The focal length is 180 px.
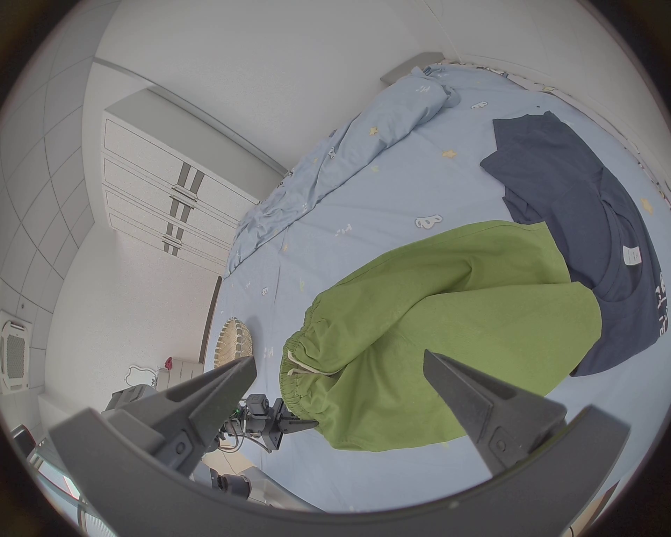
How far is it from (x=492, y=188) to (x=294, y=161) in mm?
1666

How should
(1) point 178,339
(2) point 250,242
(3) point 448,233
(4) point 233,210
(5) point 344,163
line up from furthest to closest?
(1) point 178,339, (4) point 233,210, (2) point 250,242, (5) point 344,163, (3) point 448,233

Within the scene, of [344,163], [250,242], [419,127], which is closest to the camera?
[419,127]

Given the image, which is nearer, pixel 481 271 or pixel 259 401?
pixel 481 271

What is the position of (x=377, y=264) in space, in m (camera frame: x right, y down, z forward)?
(0.086, -0.008, 0.353)

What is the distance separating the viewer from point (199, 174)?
1.023 m

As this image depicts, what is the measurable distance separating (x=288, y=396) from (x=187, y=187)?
1.596 m

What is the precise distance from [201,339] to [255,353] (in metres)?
2.620

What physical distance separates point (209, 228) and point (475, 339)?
195.1cm

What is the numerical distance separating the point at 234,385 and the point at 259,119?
5.799 feet

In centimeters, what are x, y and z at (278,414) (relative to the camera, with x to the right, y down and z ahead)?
(-11.0, 28.6, 28.9)

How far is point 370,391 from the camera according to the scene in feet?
0.832

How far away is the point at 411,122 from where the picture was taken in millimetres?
425

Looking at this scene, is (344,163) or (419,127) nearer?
(419,127)

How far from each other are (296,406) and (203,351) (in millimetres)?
3092

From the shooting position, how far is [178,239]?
5.176ft

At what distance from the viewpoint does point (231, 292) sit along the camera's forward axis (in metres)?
0.997

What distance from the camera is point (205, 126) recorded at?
1059 mm

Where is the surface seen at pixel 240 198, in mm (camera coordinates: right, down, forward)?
(-728, -552, 1260)

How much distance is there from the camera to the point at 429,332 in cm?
21.3

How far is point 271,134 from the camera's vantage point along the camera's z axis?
1276 mm

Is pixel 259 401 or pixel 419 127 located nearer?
pixel 259 401

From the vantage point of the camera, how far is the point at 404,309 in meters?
0.235
